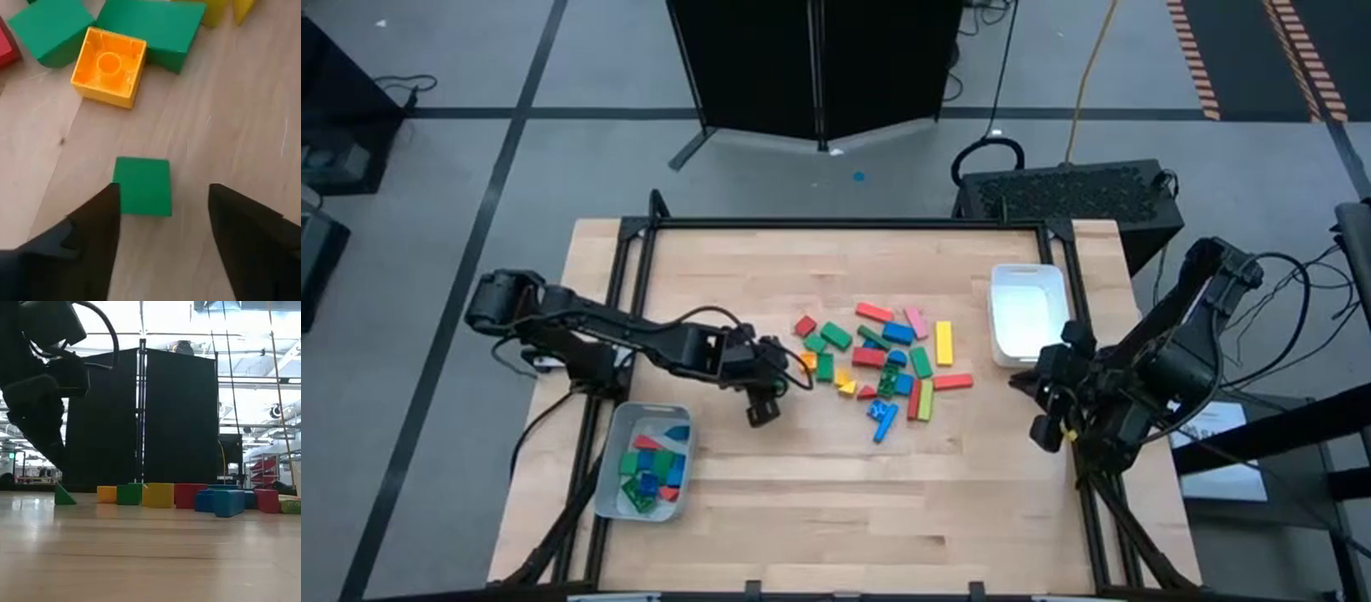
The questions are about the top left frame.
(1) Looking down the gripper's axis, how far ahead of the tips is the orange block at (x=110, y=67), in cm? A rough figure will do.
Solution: 6
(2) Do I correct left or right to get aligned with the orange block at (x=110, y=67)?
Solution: left
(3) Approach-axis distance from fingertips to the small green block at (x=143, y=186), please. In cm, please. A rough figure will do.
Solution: 2
